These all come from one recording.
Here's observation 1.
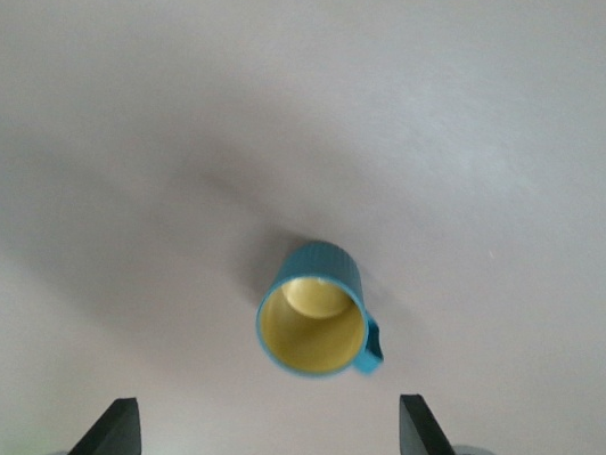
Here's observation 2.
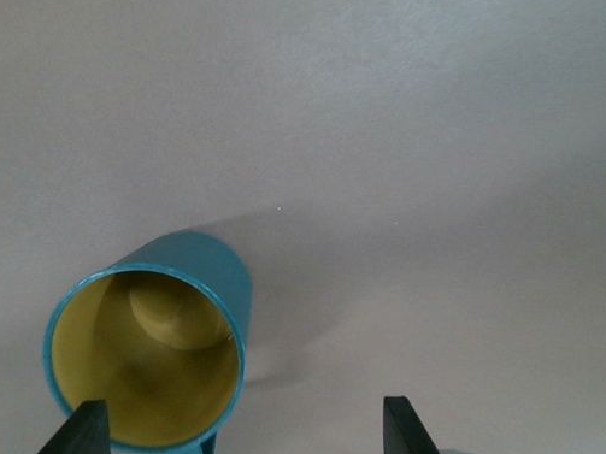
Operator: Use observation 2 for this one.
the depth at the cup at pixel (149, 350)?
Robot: The camera is 10 inches from the cup at pixel (149, 350).
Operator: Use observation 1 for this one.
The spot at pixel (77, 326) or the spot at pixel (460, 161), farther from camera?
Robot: The spot at pixel (77, 326) lies farther out.
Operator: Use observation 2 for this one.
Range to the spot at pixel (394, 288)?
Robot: It's 11 inches away.
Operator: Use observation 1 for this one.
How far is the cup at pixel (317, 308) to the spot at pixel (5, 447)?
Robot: Just about 17 inches.
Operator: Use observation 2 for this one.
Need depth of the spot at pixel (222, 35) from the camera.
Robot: It's roughly 10 inches from the lens.
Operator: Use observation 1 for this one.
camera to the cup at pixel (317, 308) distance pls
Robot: That's 16 inches.
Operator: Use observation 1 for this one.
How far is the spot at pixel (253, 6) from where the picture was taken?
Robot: I'd say 14 inches.
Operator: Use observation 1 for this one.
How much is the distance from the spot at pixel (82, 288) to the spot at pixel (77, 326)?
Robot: Approximately 2 inches.
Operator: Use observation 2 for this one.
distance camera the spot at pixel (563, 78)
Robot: It's 11 inches away.
